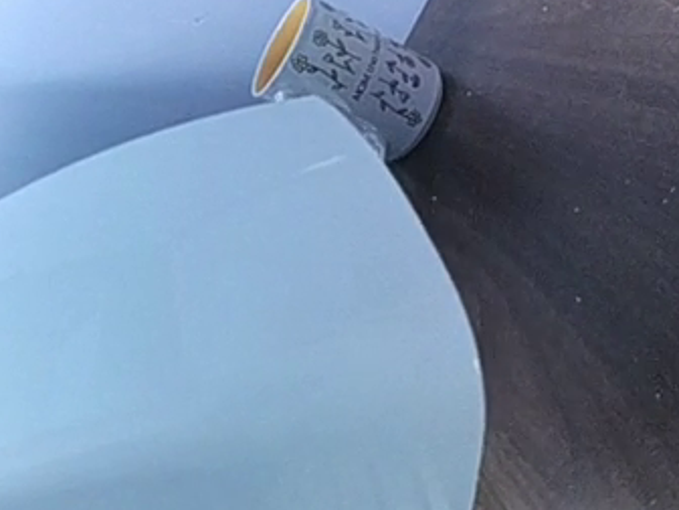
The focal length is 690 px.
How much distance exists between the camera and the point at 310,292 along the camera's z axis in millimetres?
89

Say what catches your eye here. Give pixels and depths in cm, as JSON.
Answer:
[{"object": "white mug", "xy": [350, 71], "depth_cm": 46.0}, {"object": "metronome", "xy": [98, 395], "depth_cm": 8.1}]

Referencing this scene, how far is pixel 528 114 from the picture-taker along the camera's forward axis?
0.390 metres

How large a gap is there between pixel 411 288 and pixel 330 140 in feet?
0.118

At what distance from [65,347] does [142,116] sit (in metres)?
0.589

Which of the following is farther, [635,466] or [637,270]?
[637,270]

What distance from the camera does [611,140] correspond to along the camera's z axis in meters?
0.317

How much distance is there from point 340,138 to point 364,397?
48 millimetres

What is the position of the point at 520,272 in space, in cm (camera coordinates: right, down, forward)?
(9.2, 0.8, 34.2)

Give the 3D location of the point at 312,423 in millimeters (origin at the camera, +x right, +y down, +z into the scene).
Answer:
(-3, 20, 81)

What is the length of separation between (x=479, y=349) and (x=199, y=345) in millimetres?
279

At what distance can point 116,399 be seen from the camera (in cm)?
8.0

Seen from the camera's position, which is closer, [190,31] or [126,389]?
[126,389]

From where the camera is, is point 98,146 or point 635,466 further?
point 98,146

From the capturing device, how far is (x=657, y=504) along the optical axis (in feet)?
0.708

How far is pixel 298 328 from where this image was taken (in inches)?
3.34

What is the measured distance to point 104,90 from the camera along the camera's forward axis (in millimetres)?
618

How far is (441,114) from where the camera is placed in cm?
48.7
